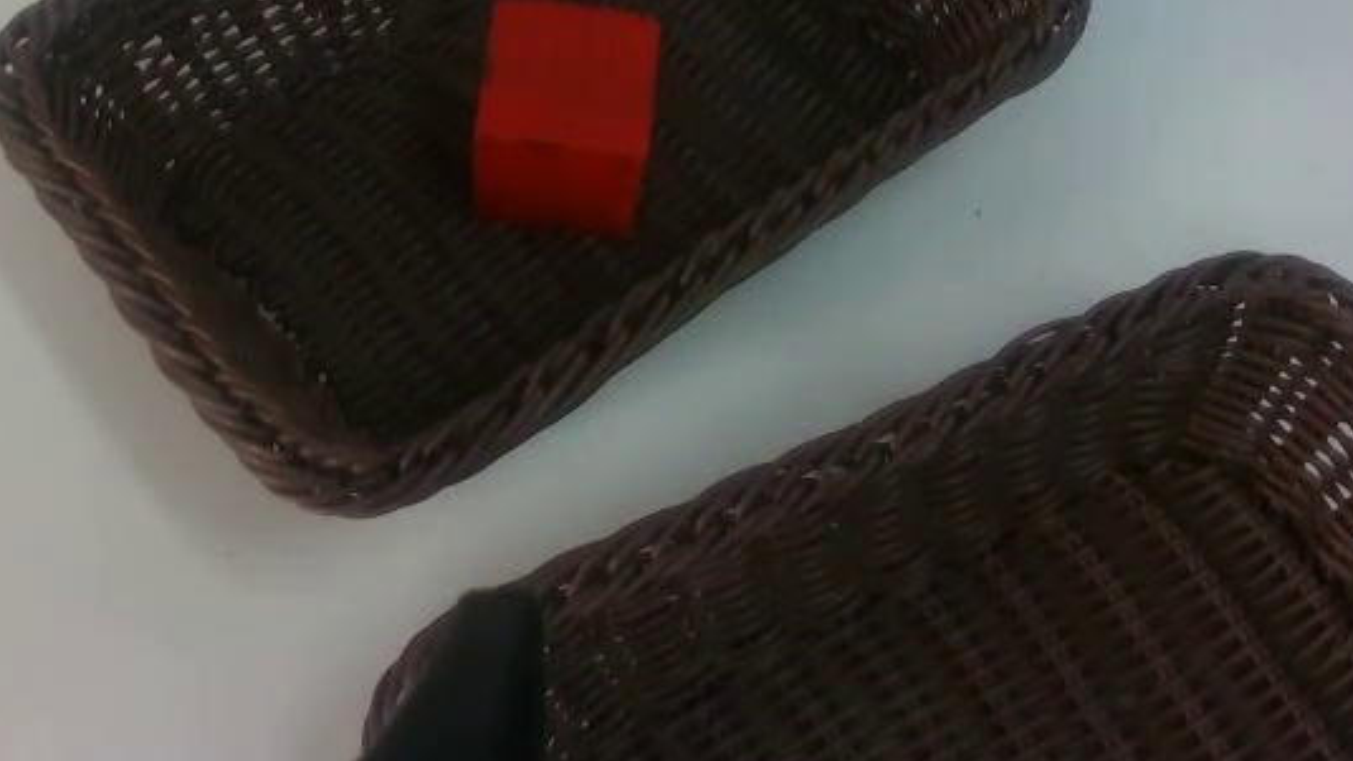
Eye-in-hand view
Please check if the red cube @ (570,69)'s width goes beyond 4 inches.
No.
How far away from the viewer does the red cube @ (570,69) sit?
17.5 inches.
